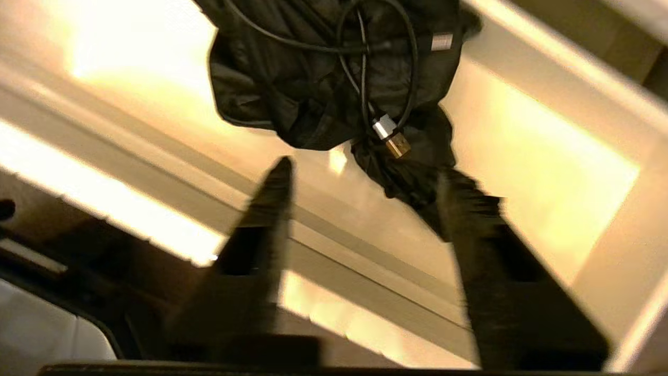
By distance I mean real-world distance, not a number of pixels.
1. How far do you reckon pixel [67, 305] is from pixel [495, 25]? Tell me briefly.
Looks like 442 millimeters.
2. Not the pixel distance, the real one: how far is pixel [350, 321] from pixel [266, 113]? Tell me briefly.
Roughly 142 millimeters.
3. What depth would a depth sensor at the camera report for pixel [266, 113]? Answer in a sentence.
Pixel [266, 113] sits about 231 millimeters away.
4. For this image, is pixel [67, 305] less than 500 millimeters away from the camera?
yes
